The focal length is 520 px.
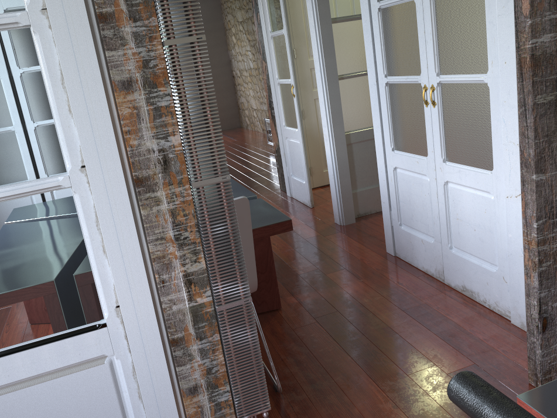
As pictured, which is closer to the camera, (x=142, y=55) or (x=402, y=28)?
(x=142, y=55)

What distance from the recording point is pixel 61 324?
1510 millimetres

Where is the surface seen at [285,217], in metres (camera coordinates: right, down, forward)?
(0.03, 0.04, 2.48)

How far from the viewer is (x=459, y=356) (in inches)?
92.6

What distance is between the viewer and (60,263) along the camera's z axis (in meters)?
1.47

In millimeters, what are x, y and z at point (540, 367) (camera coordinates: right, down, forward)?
(1005, 604, 2032)

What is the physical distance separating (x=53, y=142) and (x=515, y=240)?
6.46 feet

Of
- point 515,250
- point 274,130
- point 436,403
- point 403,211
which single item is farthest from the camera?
point 274,130

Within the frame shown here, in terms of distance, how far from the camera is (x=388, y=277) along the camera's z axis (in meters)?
3.22

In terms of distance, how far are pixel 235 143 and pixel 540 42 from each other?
25.5ft

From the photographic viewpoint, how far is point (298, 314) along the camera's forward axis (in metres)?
2.93

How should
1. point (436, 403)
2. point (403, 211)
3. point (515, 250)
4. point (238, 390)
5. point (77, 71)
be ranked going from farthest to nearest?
point (403, 211) → point (515, 250) → point (436, 403) → point (238, 390) → point (77, 71)

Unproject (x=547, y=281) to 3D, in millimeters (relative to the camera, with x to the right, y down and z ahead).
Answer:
(992, 265, 1942)

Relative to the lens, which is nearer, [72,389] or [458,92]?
[72,389]

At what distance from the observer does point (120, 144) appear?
4.72ft

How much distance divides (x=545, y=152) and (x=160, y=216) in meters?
1.32

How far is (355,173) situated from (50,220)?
314 centimetres

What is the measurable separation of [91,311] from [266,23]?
3.84 m

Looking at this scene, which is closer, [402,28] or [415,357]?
[415,357]

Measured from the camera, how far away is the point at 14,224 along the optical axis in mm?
1406

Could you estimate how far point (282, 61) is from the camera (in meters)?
4.67

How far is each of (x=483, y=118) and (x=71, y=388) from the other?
2.02 meters

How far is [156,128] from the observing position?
144 cm
